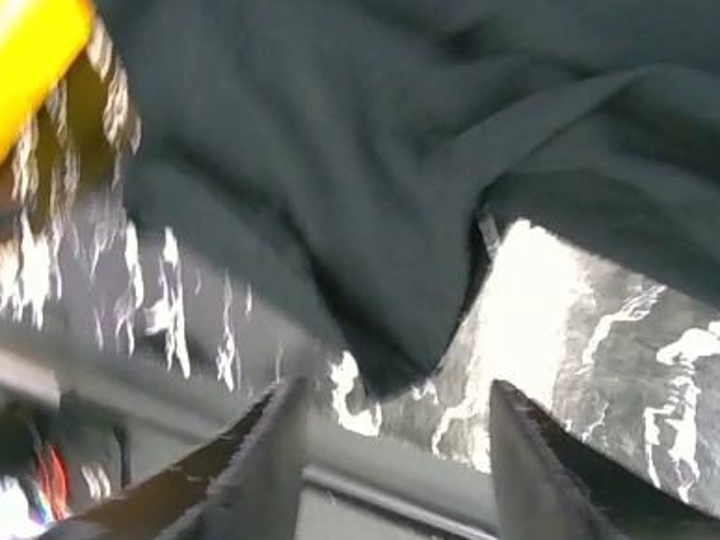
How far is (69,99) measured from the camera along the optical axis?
0.456 meters

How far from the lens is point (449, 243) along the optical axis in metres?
0.302

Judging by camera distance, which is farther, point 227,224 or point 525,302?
point 227,224

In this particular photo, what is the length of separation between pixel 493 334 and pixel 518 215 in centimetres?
5.3

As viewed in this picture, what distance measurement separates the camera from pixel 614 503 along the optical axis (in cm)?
8.3

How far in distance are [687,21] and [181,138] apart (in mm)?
246

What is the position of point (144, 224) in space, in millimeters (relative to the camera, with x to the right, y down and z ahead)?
(-123, -26, 426)

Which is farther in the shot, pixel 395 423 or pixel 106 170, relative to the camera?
pixel 106 170

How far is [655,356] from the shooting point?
0.278 meters

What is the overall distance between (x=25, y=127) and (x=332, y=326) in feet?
0.884

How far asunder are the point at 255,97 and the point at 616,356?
7.70 inches

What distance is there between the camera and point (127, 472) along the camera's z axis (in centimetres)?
46.1

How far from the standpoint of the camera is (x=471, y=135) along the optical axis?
277 mm

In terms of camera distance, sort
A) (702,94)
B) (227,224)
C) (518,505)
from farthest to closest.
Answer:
(227,224) > (702,94) > (518,505)

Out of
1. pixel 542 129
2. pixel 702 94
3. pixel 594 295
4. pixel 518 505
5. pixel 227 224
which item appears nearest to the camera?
pixel 518 505

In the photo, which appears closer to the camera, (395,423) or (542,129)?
(542,129)

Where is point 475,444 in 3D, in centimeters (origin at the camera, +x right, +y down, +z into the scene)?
(5.3, 7.9, 32.7)

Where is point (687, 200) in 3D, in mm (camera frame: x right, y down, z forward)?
(106, -23, 230)

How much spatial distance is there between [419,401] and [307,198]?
0.356 feet

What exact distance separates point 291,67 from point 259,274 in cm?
10.6

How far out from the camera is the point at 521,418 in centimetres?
11.9

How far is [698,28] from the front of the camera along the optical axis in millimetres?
258

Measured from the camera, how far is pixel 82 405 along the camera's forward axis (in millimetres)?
482
